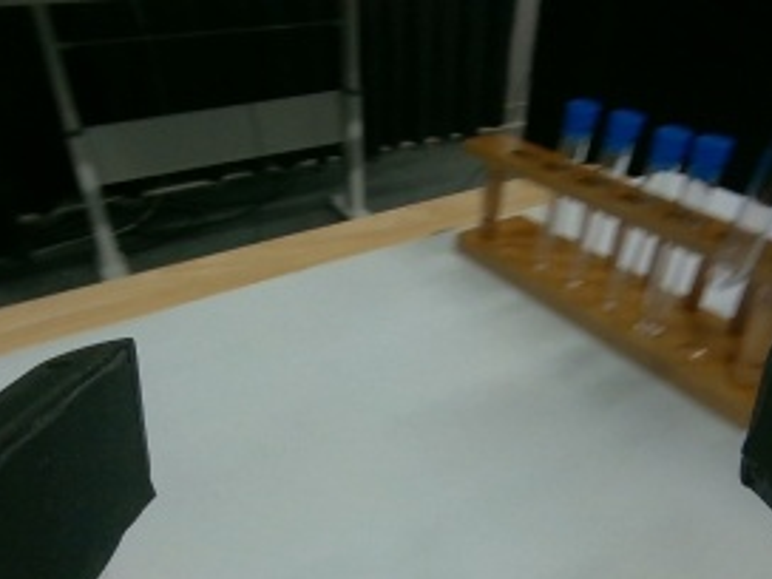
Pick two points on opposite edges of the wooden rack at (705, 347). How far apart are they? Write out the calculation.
Actual size ~ 8.6 cm
Edges: (602, 339), (660, 200)
Apparent size = sqrt((660 - 602)**2 + (339 - 200)**2) = 151 px
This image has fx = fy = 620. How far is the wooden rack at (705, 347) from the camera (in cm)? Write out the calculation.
Distance from the camera = focal length * actual size / apparent size = 620 * 8.6 / 151 = 35.3 cm
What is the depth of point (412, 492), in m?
0.284
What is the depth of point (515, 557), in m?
0.255
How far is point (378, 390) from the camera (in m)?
0.343
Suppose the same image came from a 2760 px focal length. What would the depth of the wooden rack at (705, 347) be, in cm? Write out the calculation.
Distance from the camera = focal length * actual size / apparent size = 2760 * 8.6 / 151 = 157.2 cm
